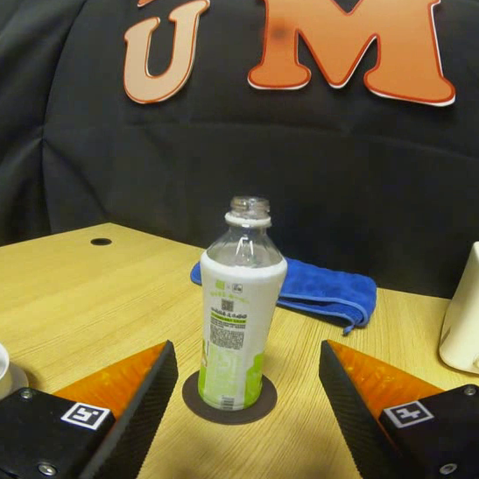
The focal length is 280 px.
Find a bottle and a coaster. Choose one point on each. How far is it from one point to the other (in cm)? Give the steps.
Bottle: pixel (244, 266), depth ≈ 15.5 cm
Coaster: pixel (228, 418), depth ≈ 18.8 cm
Offset in the image plane ≈ 16.2 cm
Depth offset = 18.8 - 15.5 = 3.3 cm
Total distance = √(offset in the image plane² + depth offset²) = √(16.2² + 3.3²) = 16.5 cm
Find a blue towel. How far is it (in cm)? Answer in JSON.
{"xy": [326, 292], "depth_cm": 37.0}
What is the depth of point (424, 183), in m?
0.364
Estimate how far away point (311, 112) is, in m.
0.408
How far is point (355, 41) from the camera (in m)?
0.325
